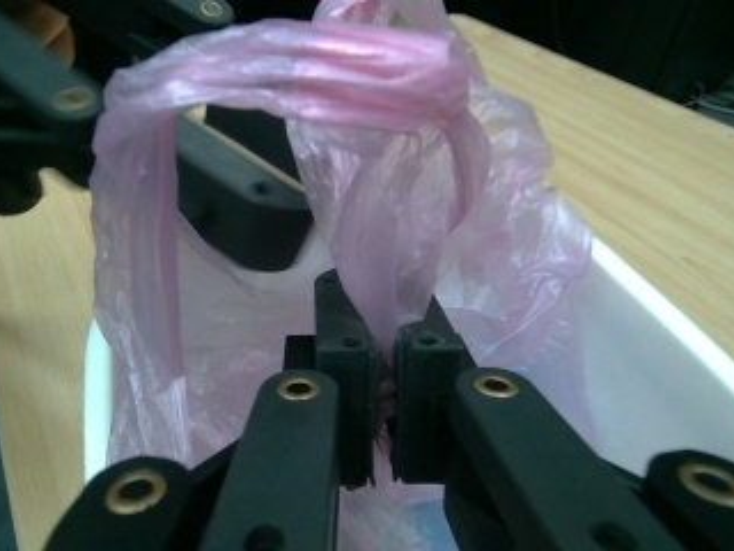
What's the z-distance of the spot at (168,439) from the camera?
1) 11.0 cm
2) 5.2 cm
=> 1
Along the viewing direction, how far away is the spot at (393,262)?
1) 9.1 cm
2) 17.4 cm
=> 1
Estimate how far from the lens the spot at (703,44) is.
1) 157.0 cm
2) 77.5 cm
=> 1
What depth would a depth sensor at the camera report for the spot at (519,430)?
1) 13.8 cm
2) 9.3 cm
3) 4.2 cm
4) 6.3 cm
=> 4
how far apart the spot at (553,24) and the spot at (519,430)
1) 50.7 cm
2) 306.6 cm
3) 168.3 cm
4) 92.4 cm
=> 3
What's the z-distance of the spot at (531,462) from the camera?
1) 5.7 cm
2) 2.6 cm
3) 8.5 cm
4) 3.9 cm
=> 1
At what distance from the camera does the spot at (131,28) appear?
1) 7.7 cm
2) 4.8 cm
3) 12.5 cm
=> 3
